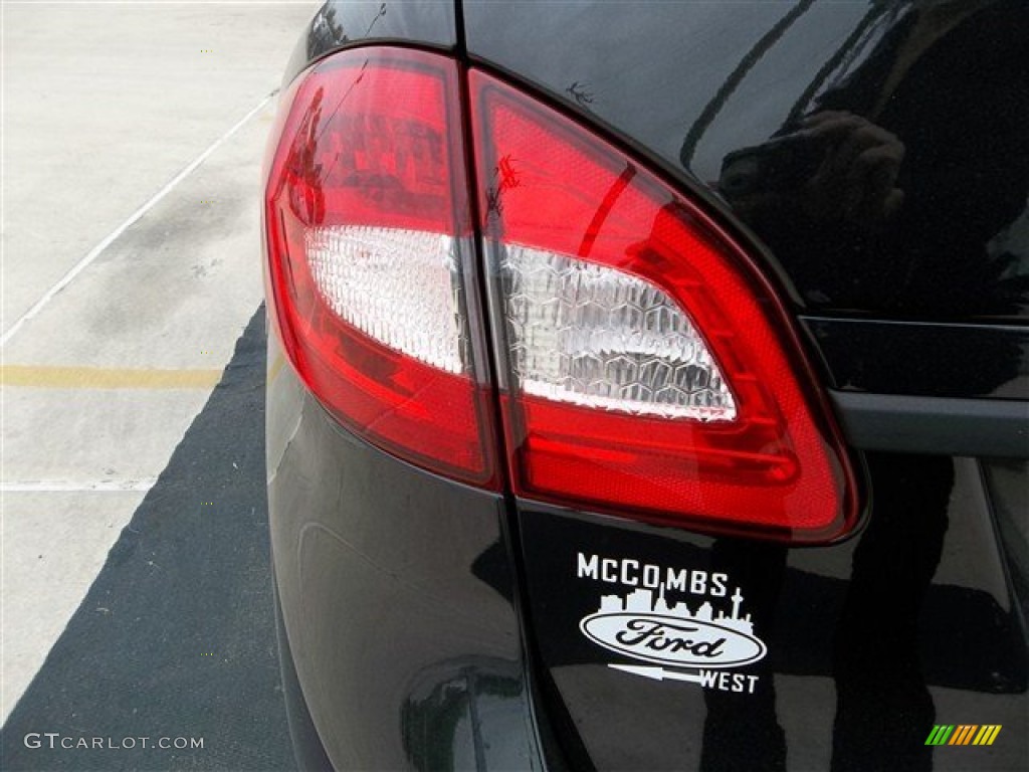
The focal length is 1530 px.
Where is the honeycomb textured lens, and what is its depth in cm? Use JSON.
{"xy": [605, 341], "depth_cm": 82.1}
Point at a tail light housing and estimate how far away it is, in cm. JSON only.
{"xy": [557, 320], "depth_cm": 82.5}
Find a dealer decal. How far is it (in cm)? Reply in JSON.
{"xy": [672, 623], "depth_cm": 84.7}
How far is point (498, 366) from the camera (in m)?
0.844
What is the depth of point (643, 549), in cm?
84.4
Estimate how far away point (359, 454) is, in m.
0.904
